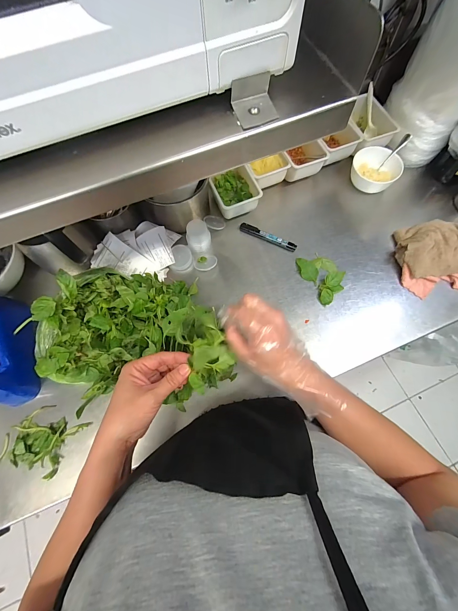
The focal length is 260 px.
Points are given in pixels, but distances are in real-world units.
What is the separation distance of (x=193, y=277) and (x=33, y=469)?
1.477ft

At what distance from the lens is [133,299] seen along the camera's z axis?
1.605 feet

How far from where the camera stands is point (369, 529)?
173 millimetres

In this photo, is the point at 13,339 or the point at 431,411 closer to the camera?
the point at 13,339

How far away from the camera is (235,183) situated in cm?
60.1

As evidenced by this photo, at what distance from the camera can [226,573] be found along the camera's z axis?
16.0cm

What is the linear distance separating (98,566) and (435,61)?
2.821ft

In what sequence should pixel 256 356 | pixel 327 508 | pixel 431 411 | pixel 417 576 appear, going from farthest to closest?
1. pixel 431 411
2. pixel 256 356
3. pixel 327 508
4. pixel 417 576

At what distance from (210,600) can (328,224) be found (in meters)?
0.61

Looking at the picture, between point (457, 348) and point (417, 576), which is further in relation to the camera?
point (457, 348)

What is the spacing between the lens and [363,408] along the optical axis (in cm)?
33.1

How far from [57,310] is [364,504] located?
0.47 m

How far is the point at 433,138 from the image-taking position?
0.57 metres

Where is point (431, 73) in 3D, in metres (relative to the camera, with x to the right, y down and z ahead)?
(0.393, -0.450, 0.511)

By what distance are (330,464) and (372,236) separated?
0.83m

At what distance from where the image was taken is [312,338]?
514 millimetres

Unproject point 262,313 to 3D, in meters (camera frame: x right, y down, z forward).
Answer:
(0.040, 0.010, 0.307)

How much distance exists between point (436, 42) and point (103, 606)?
880 millimetres

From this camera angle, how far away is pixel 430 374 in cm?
127.5

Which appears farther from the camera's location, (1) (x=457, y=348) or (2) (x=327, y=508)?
(1) (x=457, y=348)

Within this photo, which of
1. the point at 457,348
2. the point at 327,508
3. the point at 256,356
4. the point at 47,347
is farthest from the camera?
the point at 457,348

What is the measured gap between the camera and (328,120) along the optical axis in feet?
0.81

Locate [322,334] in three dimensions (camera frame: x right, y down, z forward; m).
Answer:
(0.183, 0.057, 0.513)
